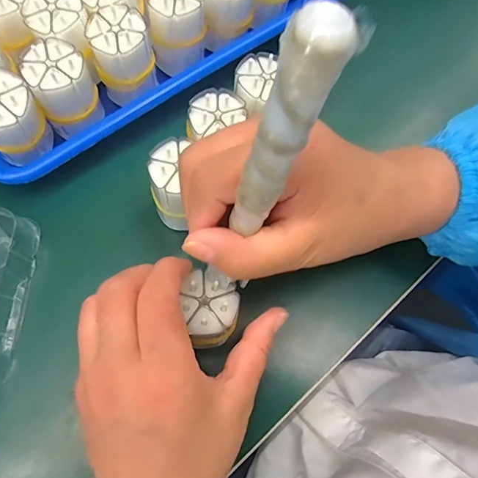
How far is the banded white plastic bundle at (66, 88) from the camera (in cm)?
27.8
